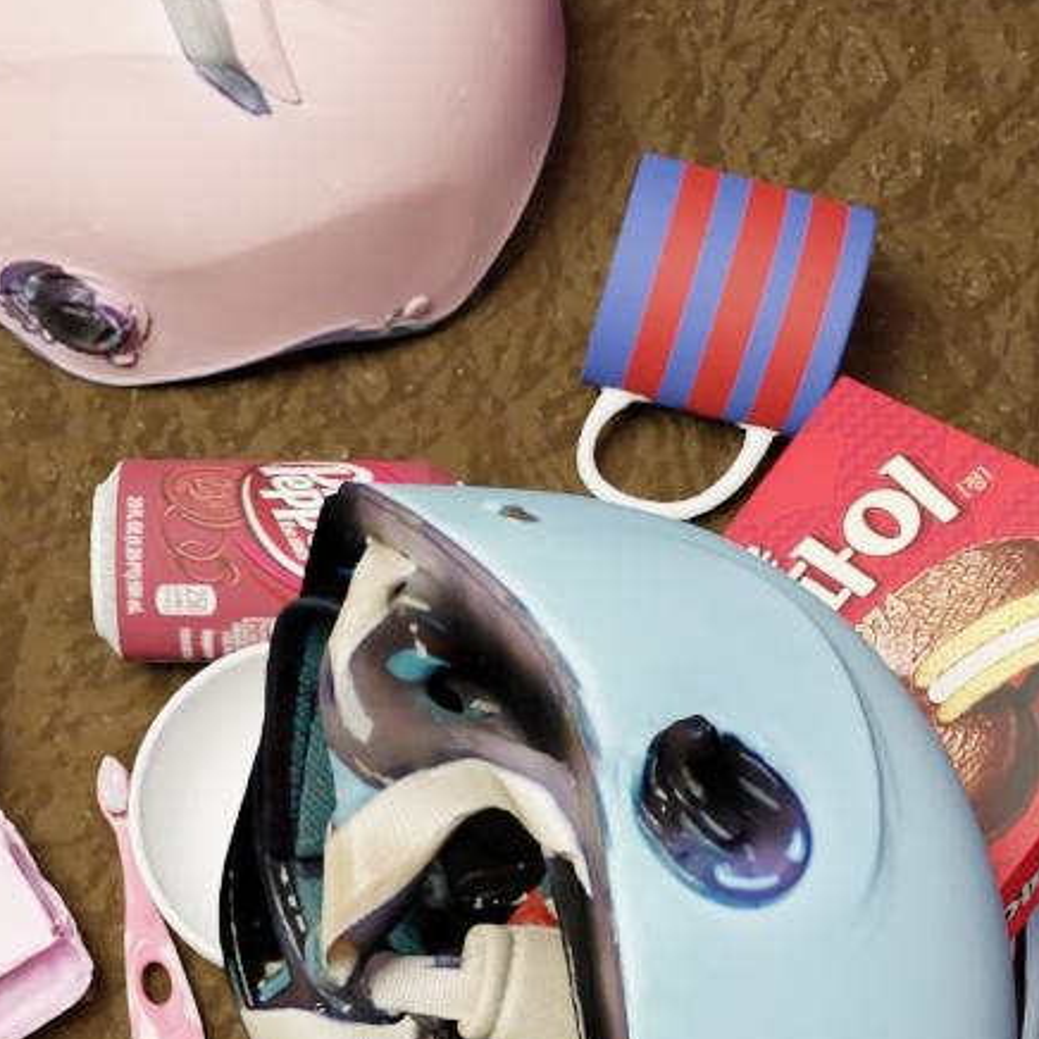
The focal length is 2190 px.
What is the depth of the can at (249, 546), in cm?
69.0
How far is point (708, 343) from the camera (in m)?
0.67
